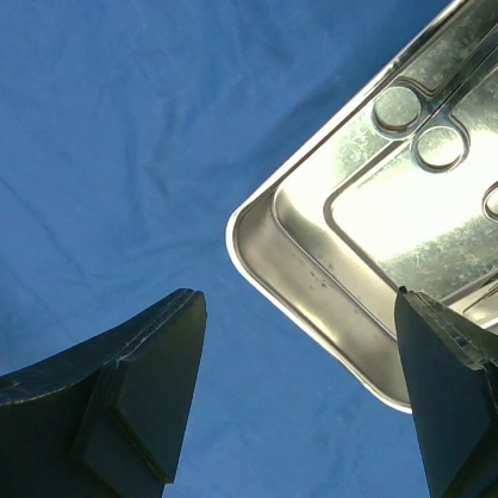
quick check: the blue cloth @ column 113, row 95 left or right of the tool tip left
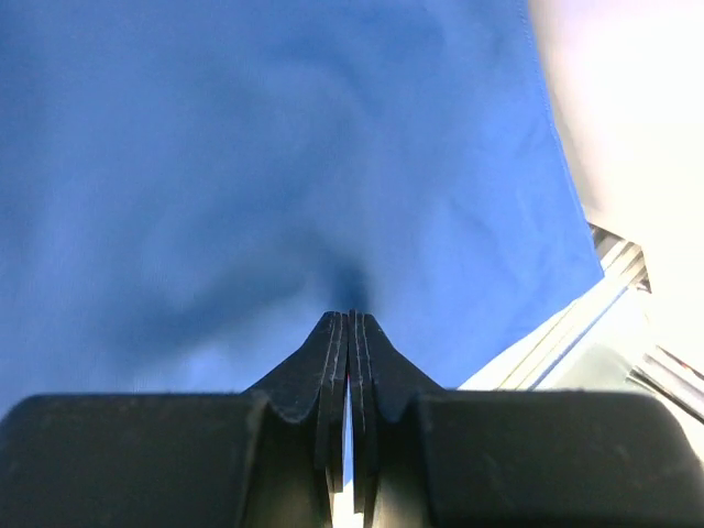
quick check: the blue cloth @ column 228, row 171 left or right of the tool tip left
